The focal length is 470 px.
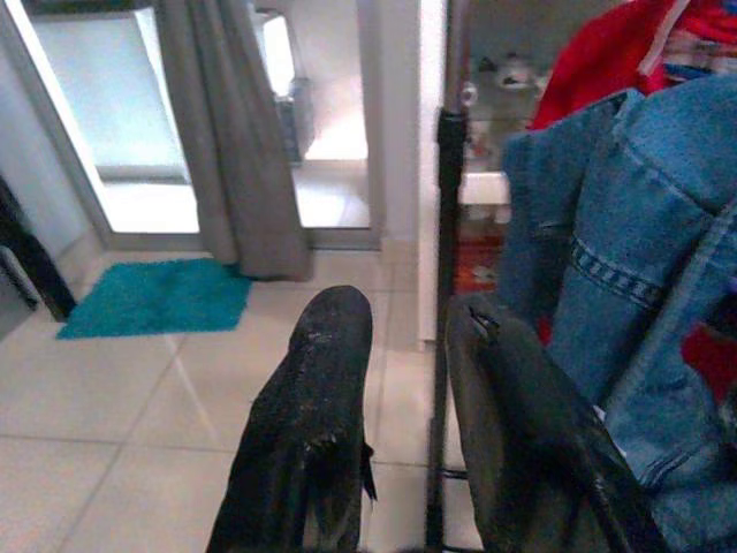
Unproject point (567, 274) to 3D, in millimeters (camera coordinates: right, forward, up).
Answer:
(117, 287, 1)

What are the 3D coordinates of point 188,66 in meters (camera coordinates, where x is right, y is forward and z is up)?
(-0.401, 0.994, 0.448)

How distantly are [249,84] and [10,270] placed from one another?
0.84m

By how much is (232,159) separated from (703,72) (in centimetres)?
95.4

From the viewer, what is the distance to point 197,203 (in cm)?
118.6

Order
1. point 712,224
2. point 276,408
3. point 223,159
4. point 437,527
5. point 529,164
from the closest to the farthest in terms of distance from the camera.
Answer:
point 276,408, point 712,224, point 529,164, point 437,527, point 223,159

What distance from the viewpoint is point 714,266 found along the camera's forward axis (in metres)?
0.22

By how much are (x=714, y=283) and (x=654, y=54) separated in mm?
262

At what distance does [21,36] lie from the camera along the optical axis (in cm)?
117.4

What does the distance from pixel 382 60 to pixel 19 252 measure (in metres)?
1.02

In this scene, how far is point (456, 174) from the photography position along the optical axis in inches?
17.86

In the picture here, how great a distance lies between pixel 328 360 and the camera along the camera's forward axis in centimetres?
6.9

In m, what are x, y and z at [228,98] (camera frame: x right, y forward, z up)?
(-0.322, 1.022, 0.389)

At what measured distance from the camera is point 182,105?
1.04 meters

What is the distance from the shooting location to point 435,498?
0.80 m

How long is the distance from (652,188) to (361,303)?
0.656 feet

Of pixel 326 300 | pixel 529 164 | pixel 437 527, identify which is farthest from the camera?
pixel 437 527

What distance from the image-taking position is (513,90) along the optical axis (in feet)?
2.99

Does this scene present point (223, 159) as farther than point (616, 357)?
Yes

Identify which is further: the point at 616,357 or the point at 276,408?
the point at 616,357

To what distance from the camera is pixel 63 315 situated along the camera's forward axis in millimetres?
1283

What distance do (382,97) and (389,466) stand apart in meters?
0.83

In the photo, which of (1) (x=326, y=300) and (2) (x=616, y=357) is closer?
(1) (x=326, y=300)
